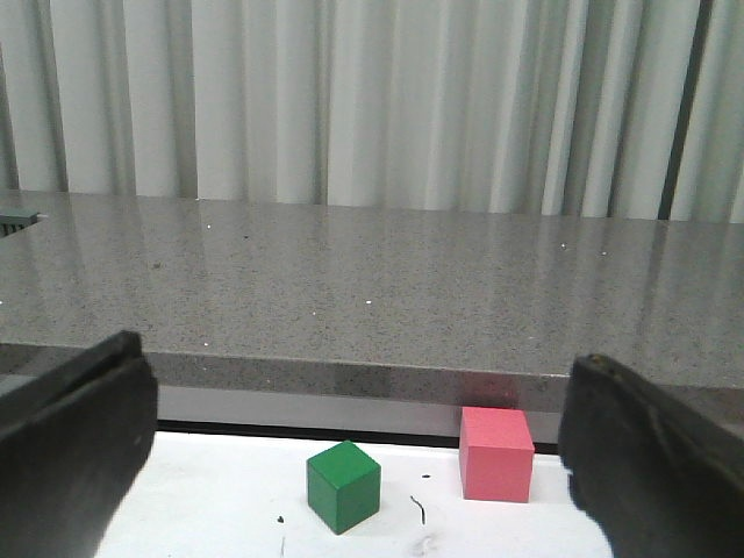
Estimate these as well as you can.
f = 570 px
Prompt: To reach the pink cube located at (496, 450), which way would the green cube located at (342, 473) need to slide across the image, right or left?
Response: right

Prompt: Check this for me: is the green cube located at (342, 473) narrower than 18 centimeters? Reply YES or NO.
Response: YES

